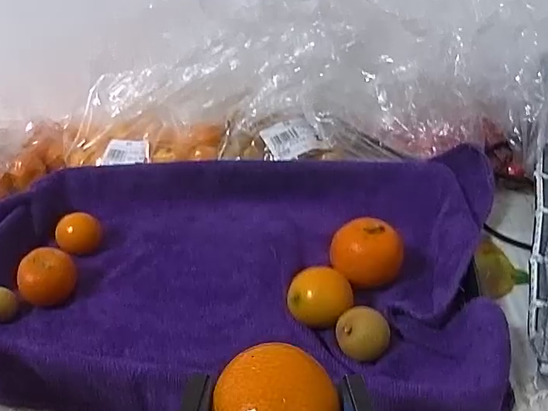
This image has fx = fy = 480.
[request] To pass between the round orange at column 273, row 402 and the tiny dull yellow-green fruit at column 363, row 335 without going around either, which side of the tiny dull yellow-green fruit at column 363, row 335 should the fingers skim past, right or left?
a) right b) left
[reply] b
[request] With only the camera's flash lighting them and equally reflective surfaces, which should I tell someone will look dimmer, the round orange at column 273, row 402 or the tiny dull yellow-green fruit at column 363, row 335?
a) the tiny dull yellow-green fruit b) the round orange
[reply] a
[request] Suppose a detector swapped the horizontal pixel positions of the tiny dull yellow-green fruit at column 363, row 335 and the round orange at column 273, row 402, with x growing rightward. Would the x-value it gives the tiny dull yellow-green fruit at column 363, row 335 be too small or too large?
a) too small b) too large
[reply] a
